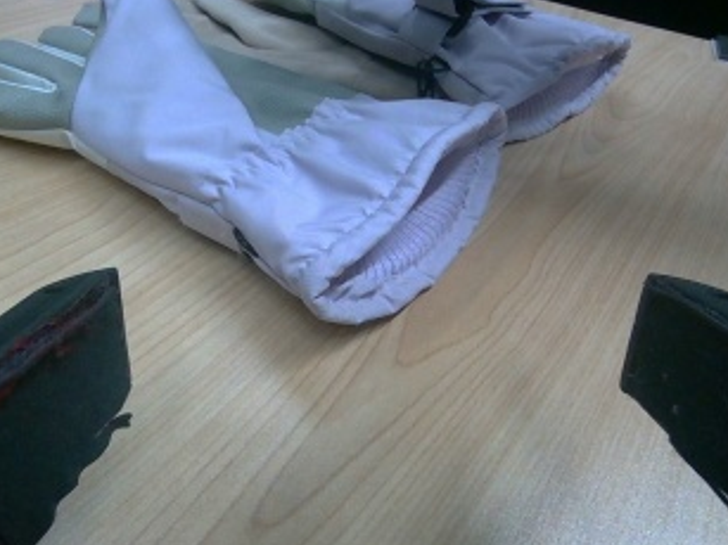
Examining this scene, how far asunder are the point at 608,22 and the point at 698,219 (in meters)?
0.233

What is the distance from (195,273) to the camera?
0.170 m

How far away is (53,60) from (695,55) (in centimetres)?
37.8

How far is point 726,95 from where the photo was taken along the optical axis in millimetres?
304

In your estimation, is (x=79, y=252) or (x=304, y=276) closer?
(x=304, y=276)

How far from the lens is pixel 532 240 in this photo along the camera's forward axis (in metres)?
0.198

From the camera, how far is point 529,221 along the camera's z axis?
0.675ft

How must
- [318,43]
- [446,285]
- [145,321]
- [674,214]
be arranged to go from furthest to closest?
[318,43] > [674,214] > [446,285] > [145,321]

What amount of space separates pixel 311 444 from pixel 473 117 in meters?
0.113

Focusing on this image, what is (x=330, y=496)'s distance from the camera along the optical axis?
12.2 centimetres

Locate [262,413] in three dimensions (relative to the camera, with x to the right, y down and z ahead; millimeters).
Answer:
(-27, 38, 136)

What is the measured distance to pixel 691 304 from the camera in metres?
0.078

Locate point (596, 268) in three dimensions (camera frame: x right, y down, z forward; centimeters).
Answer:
(8.2, -0.1, 18.9)

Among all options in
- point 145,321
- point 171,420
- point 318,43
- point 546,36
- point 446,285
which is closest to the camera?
point 171,420

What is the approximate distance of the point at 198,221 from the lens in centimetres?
17.0

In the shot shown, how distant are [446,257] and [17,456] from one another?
0.477 feet

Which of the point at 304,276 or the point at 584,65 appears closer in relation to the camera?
the point at 304,276

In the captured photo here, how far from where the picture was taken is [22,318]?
2.51 inches

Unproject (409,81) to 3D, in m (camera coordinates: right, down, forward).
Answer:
(0.023, -0.098, 0.268)

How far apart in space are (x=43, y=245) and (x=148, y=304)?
0.168 feet

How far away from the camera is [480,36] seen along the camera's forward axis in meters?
0.243
